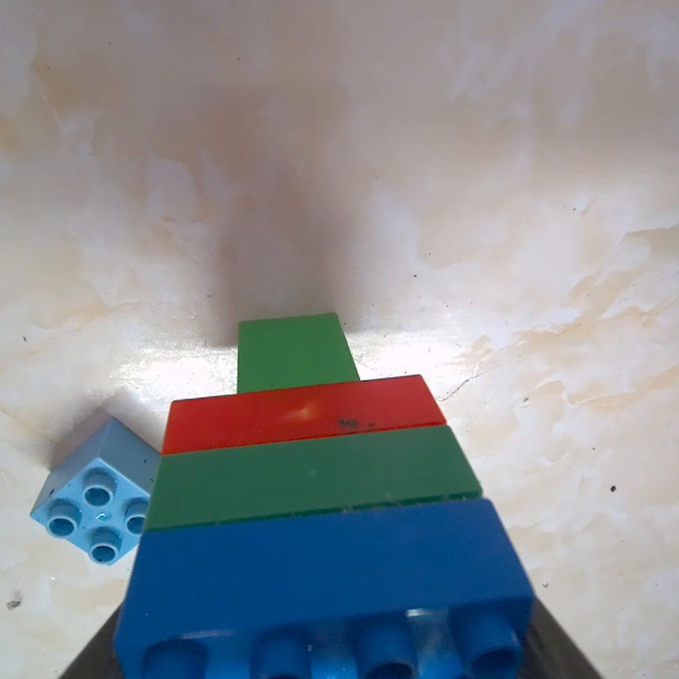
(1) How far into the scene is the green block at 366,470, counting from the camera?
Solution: 3.9 inches
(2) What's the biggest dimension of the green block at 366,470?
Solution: 2.5 inches
